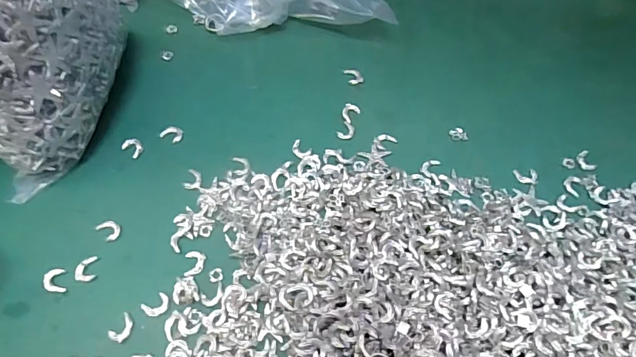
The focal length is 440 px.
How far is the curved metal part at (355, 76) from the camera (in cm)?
43.2
